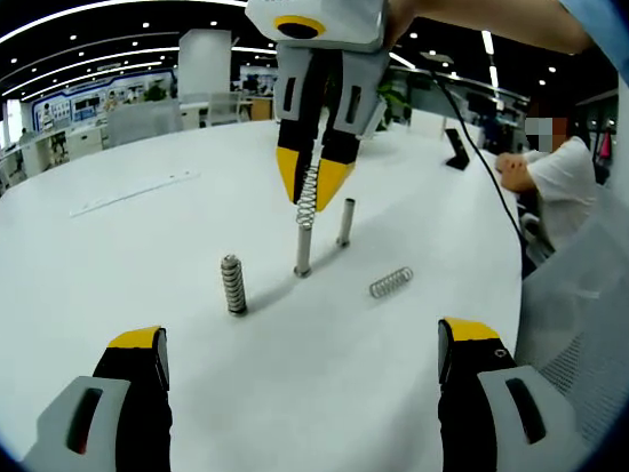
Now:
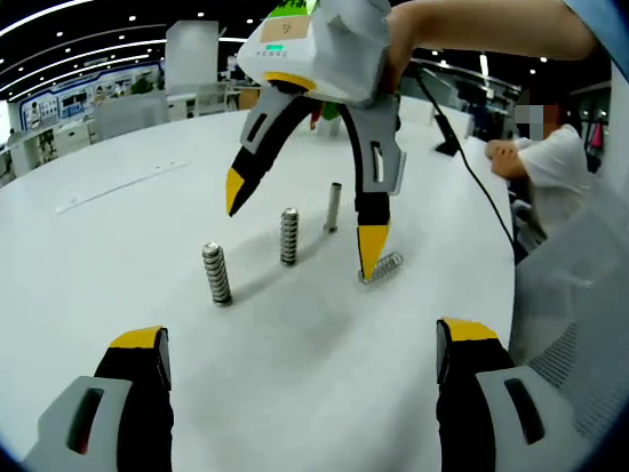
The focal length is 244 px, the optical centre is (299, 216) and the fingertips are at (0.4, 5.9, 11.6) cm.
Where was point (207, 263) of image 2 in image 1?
[225, 274]
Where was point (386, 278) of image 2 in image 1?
[396, 292]
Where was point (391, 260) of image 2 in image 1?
[402, 274]
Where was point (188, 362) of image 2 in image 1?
[200, 369]
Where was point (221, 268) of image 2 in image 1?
[238, 279]
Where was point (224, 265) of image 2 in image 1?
[241, 277]
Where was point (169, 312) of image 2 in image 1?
[183, 321]
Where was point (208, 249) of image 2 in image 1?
[227, 261]
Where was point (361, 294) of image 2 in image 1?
[371, 307]
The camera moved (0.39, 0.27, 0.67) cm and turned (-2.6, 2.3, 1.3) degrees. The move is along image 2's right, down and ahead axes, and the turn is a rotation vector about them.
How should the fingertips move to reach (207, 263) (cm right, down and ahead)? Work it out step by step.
In image 1: (225, 274)
Lens distortion: small
Corrected for the turn = (225, 274) rotated by (2.6, -2.3, -1.3) degrees = (216, 265)
Parallax in x = 216 - 207 = 9 px, too small to triangulate
Depth ~ 16.1 cm
Right of the camera ~ -6.5 cm
Down from the camera ~ 3.3 cm
Offset = (right, down, depth) - fingertips = (-6.5, 3.3, 16.1) - (0.4, 5.9, 11.6) = (-6.9, -2.6, 4.5) cm
Between the fingers? no
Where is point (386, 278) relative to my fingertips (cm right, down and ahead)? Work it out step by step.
In image 1: (396, 292)
Lens distortion: small
Corrected for the turn = (396, 292) rotated by (2.6, -2.3, -1.3) degrees = (385, 277)
Parallax in x = 385 - 386 = -1 px, too small to triangulate
Depth ~ 22.6 cm
Right of the camera ~ 8.6 cm
Down from the camera ~ 6.1 cm
Offset = (right, down, depth) - fingertips = (8.6, 6.1, 22.6) - (0.4, 5.9, 11.6) = (8.2, 0.2, 11.0) cm
Between the fingers? no
